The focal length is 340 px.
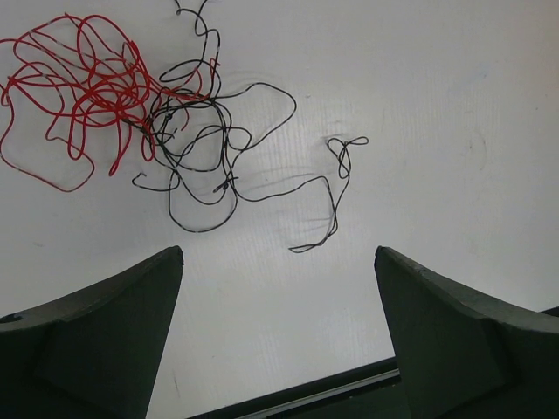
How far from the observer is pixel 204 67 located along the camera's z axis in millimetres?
278

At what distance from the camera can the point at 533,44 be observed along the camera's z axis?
34.0cm

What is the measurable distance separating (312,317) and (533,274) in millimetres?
288

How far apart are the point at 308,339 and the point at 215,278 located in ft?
0.412

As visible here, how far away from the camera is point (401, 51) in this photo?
0.312m

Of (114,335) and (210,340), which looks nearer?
(114,335)

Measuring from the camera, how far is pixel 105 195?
0.286 metres

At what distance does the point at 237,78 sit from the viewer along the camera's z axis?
0.938ft

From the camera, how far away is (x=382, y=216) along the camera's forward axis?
35.1cm

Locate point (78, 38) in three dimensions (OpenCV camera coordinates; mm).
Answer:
(-152, -131, 252)

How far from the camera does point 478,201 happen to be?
0.374 metres

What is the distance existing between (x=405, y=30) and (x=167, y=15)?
206mm

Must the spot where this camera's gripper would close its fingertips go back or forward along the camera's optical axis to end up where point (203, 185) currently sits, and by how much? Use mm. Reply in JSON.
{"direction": "forward", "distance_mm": 153}

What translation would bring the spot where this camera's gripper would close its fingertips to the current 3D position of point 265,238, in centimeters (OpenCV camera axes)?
(-1.5, 0.6, 17.9)

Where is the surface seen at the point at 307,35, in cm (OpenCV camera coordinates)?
(2.1, -15.3, 29.0)

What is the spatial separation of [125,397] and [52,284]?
0.254m

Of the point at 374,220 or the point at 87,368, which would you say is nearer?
the point at 87,368

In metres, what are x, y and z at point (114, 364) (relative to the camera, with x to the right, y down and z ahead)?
(-0.043, 0.039, 0.088)

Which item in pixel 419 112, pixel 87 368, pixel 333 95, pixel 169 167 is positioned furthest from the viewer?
pixel 419 112

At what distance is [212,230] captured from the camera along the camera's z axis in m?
0.314

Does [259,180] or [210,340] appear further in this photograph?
[210,340]

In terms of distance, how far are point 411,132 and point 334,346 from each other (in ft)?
0.791

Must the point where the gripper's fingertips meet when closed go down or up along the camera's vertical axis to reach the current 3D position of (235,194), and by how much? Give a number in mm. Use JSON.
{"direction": "up", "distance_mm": 35}

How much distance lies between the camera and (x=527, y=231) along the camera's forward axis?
15.78 inches

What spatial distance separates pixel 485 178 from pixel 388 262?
303 mm

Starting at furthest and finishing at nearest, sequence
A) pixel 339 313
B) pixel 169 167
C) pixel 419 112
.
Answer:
pixel 339 313 > pixel 419 112 > pixel 169 167

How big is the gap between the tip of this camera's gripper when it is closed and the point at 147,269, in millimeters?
57
